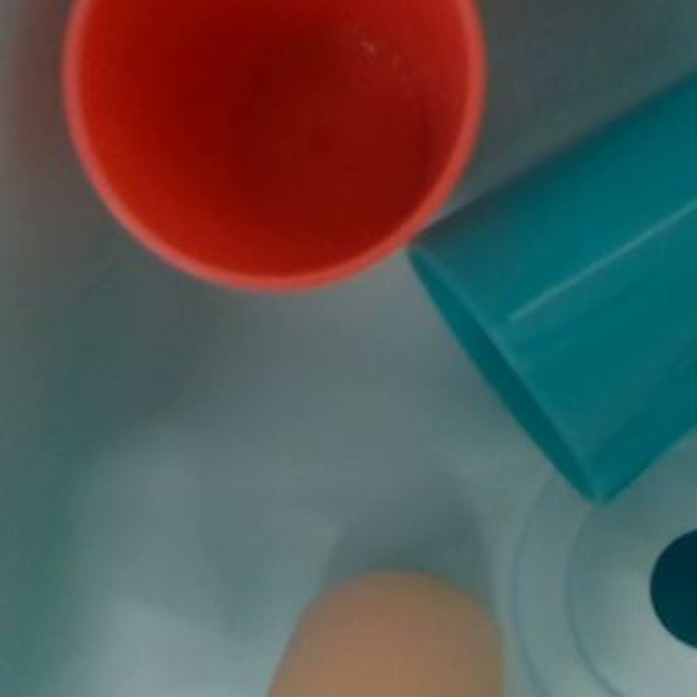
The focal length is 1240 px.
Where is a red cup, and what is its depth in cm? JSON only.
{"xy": [274, 54], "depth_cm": 16.9}
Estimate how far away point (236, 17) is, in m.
0.15
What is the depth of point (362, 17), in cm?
16.0
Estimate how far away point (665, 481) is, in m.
0.18
